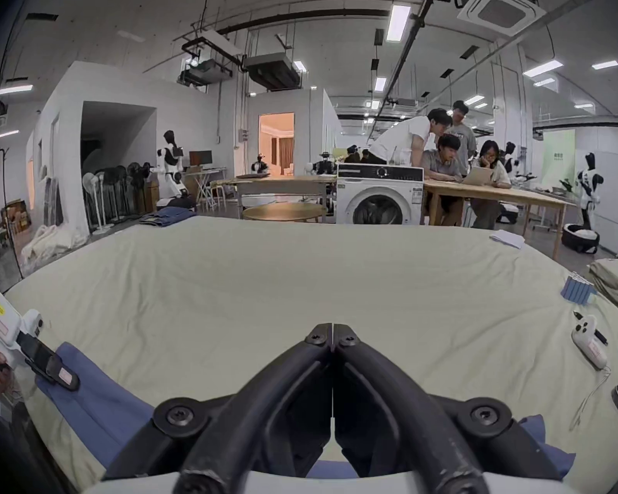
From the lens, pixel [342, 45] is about 5.16 m away.
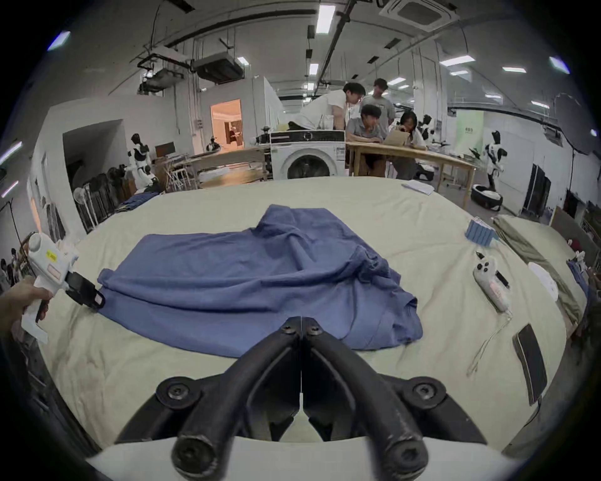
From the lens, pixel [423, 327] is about 0.20 m away.
